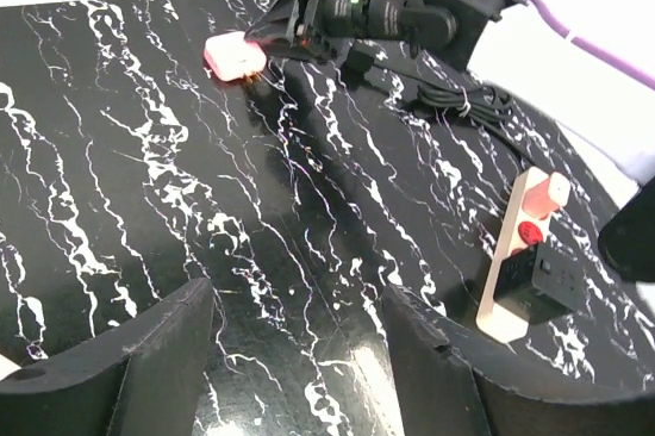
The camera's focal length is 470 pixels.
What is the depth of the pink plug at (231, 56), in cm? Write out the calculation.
Real span ≈ 6.8 cm
Opposite edges: (208, 62), (261, 49)
Span in pixels = √((261 - 208)² + (62 - 49)²) = 55 px
Distance = focal length × real span / span in pixels = 470 × 6.8 / 55 = 58.1 cm
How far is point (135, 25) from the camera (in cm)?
54.5
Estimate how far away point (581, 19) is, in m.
0.70
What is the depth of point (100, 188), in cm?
44.6
